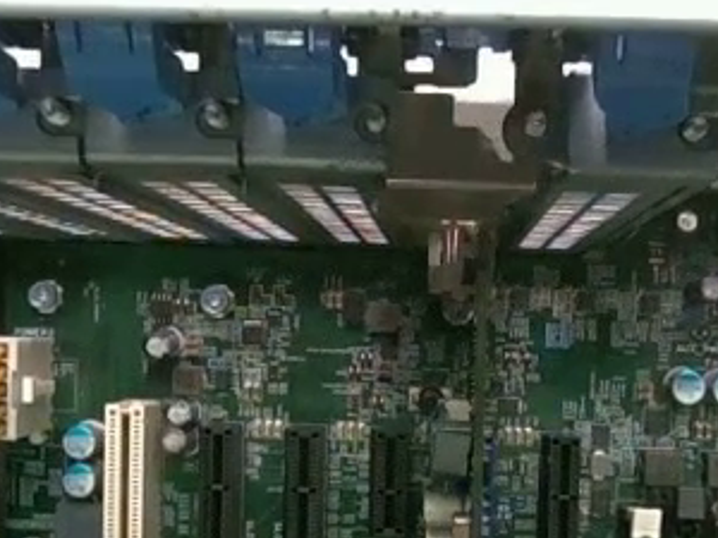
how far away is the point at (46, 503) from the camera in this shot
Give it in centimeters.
23.5 cm
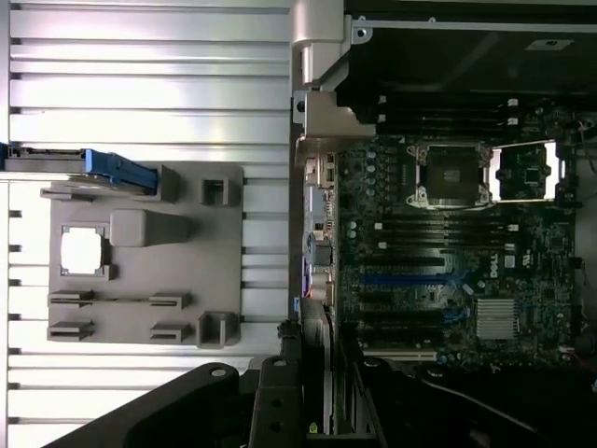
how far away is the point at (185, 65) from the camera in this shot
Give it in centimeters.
42.5 cm
